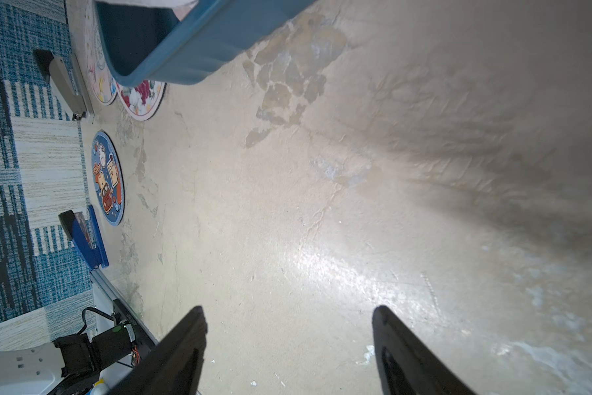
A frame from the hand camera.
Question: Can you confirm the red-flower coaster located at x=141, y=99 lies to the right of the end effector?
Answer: No

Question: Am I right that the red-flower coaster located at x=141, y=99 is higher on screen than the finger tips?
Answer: Yes

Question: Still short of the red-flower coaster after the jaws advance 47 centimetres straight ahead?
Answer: No

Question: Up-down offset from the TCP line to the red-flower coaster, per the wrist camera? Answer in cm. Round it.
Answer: Up by 6 centimetres

